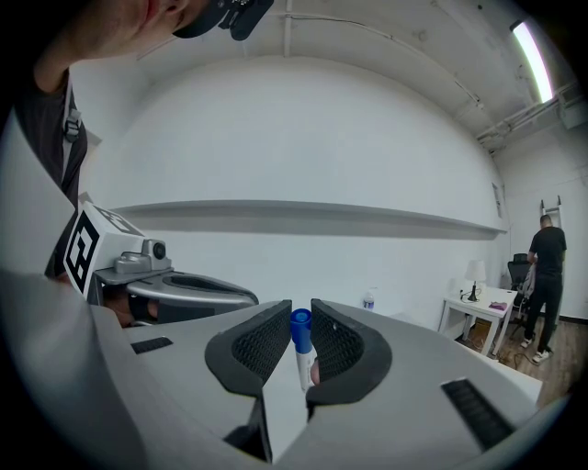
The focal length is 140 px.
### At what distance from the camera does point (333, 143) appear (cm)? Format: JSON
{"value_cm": 65}

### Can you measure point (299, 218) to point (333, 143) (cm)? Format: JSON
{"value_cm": 45}

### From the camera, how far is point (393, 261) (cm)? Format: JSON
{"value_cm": 79}

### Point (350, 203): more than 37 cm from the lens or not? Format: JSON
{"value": true}

